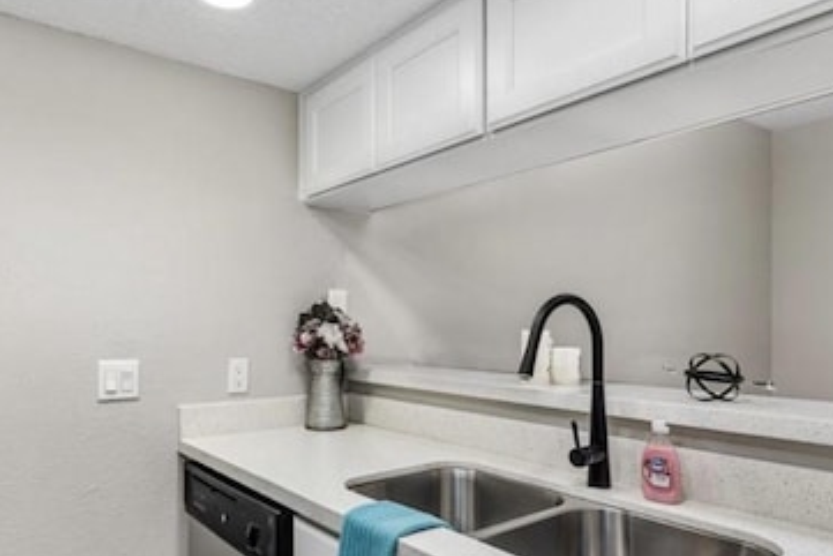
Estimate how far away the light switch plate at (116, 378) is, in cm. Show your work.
Edge pixels: (96, 381), (140, 381)
Actual span ≈ 13.9 cm
Apparent span = 140 - 96 = 44 px
Focal length ≈ 580 px
Distance from the camera = focal length · actual span / apparent span = 580 · 13.9 / 44 = 183.2 cm
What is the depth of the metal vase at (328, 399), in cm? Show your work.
Edge pixels: (325, 358), (324, 431)
Actual span ≈ 26.9 cm
Apparent span = √((325 - 324)² + (431 - 358)²) = 73 px
Distance from the camera = focal length · actual span / apparent span = 580 · 26.9 / 73 = 213.7 cm
